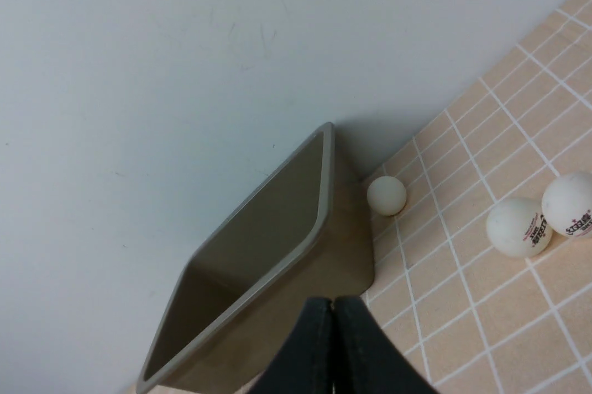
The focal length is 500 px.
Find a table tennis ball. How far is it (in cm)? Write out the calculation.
Pixel: (580, 197)
Endpoints: (579, 171), (579, 237)
Apparent size = 237 - 171 = 66 px
Physical size ≈ 3.8 cm
Distance = focal length · physical size / apparent size = 500 · 3.8 / 66 = 28.8 cm
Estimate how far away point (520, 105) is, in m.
0.454
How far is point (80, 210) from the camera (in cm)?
68.1
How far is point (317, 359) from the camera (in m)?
0.086
